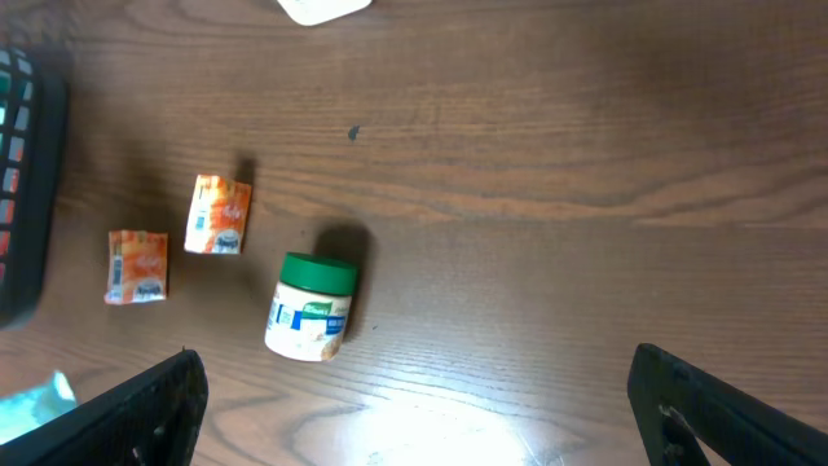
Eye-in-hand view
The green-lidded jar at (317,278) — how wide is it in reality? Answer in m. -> 0.063 meters
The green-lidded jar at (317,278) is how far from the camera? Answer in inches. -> 13.7 inches
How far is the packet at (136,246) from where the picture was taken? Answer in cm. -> 43.2 centimeters
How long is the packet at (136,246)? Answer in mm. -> 73 millimeters
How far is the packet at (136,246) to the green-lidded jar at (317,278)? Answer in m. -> 0.224 meters
